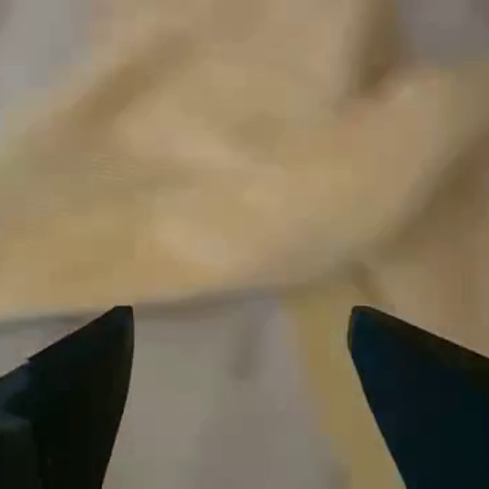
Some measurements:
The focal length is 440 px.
The cloth @ 213,177 is located 17.9 centimeters from the end effector's fingertips.
